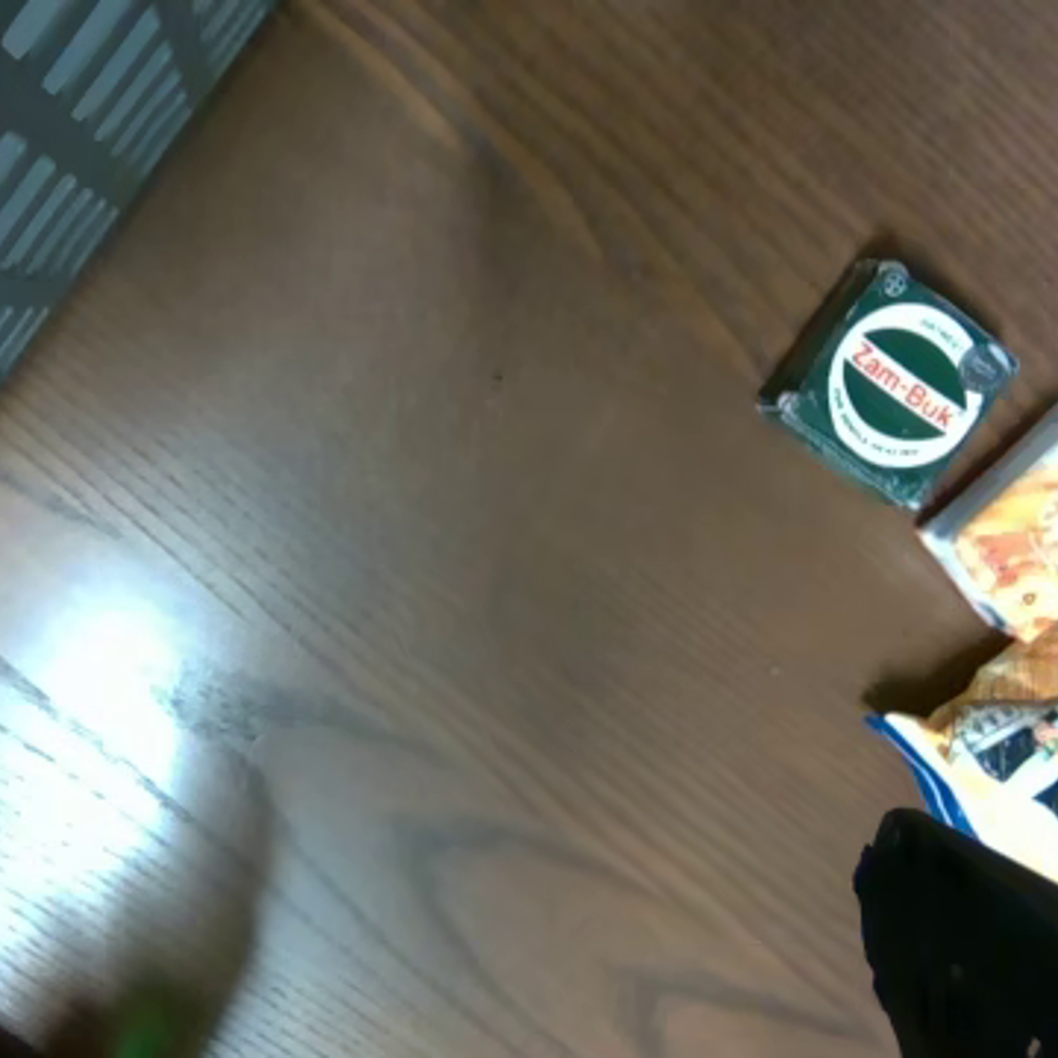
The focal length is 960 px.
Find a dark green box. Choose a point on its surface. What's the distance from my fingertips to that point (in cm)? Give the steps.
Where the fingertips would meet: pixel (382, 869), depth ~ 9.5 cm
Dark green box: pixel (886, 386), depth ~ 32.7 cm
Ahead = object depth - fingertip depth = 32.7 - 9.5 = 23.2 cm
Right of the fingertips ~ 17.1 cm
Down from the fingertips ~ -8.4 cm
Total distance = sqrt(ahead**2 + right**2 + down**2) = sqrt(23.2**2 + 17.1**2 + (-8.4)**2) = 30.0 cm
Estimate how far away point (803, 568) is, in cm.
36.0
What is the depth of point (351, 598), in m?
0.354
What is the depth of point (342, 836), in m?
0.367
